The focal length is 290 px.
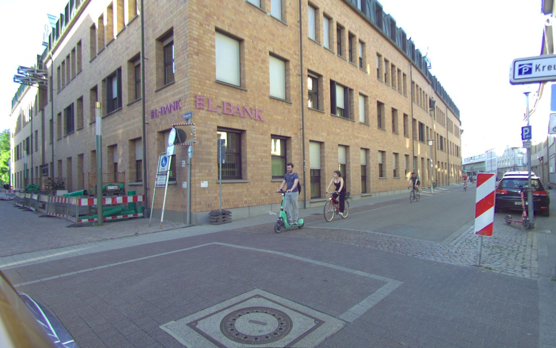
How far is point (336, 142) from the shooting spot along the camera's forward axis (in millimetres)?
17420

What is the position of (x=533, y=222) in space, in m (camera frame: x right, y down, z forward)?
(7.27, 1.35, 8.07)

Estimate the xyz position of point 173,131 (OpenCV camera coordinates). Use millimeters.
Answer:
(-4049, -1631, 11625)

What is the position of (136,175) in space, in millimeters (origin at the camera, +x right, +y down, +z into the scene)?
(-6733, 109, 14195)

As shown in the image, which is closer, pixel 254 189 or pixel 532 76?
pixel 532 76

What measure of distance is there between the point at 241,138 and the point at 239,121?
29.6 inches

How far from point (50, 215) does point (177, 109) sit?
338 inches

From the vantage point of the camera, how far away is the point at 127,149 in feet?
46.0

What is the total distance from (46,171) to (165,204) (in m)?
23.7

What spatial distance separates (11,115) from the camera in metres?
43.9

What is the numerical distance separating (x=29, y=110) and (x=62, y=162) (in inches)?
708

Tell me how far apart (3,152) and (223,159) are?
3711 inches

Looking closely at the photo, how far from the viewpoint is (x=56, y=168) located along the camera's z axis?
24571 mm

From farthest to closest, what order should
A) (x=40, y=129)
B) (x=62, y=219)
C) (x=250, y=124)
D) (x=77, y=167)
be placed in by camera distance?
(x=40, y=129) → (x=77, y=167) → (x=62, y=219) → (x=250, y=124)

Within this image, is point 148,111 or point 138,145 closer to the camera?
point 148,111

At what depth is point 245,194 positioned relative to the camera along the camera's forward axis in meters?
11.9

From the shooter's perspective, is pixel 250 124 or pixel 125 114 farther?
pixel 125 114

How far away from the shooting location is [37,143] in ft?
103

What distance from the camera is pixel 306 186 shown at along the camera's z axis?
8.74 metres

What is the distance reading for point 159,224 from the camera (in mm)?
10611

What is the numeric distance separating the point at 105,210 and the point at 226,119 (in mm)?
5979

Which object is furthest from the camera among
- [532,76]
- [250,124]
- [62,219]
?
[62,219]

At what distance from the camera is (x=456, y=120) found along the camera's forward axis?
184 feet
